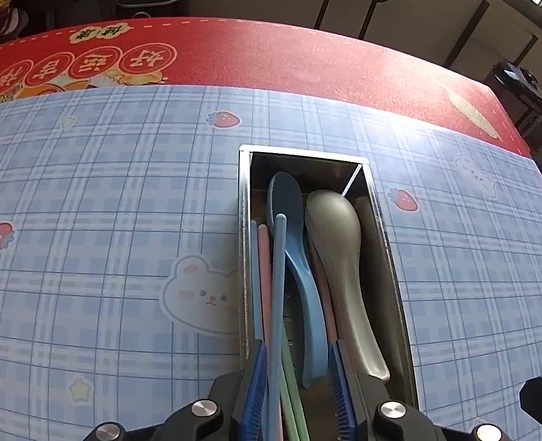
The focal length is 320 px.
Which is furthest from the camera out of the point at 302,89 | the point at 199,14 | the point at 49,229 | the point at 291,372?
the point at 199,14

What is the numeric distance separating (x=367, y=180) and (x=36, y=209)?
0.26 m

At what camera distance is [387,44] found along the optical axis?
111.6 centimetres

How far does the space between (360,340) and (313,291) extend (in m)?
0.04

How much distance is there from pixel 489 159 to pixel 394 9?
38.53 inches

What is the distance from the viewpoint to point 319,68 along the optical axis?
37.8 cm

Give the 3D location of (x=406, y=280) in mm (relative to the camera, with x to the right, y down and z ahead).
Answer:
(104, 45, 230)

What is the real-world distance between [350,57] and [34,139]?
0.41 meters

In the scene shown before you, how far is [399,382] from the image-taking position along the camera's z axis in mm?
152

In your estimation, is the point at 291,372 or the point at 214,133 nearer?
the point at 291,372

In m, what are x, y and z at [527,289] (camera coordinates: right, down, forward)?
(0.262, 0.062, 0.249)

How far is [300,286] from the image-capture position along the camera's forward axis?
19.3 centimetres

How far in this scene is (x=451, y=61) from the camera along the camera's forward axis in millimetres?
1135

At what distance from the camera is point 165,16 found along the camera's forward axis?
80.8 centimetres

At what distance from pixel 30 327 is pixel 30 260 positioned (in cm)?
5.1

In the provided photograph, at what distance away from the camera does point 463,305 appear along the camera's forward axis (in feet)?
0.74

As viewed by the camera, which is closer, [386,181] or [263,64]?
[386,181]

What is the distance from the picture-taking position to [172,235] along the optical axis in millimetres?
219

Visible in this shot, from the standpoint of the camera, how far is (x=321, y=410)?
16.9cm

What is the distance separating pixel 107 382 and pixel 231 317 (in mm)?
90

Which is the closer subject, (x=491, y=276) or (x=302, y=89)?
(x=491, y=276)

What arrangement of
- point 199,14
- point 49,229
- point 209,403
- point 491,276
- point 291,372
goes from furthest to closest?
1. point 199,14
2. point 491,276
3. point 49,229
4. point 291,372
5. point 209,403

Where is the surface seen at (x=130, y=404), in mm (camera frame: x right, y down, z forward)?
(-85, 103, 154)
